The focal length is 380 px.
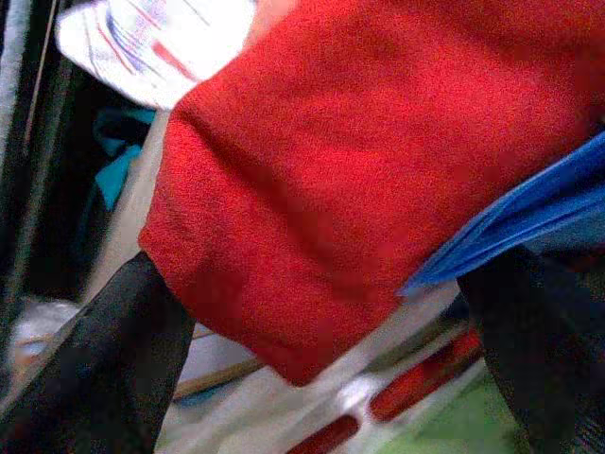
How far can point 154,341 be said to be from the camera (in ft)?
0.231

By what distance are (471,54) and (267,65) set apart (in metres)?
0.035

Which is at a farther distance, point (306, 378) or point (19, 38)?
point (19, 38)

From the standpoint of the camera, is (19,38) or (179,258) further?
(19,38)

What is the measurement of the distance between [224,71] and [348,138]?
0.084 feet

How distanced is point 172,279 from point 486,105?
0.211ft

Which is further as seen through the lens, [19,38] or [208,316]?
[19,38]

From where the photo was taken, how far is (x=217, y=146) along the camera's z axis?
70 mm

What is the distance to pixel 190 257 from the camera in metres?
0.073

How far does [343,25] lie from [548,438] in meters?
0.078

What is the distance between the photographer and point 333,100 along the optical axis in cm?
6.8

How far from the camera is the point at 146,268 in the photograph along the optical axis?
0.072 m

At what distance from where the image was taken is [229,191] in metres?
0.072

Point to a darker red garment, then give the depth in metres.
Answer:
(368, 180), 0.070 metres

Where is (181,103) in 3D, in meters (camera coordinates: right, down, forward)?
(-0.022, -0.022, 0.071)

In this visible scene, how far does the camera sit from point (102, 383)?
58 mm

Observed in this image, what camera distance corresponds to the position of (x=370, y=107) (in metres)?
0.068

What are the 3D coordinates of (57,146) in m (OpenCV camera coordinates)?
(-0.243, -0.077, 0.386)
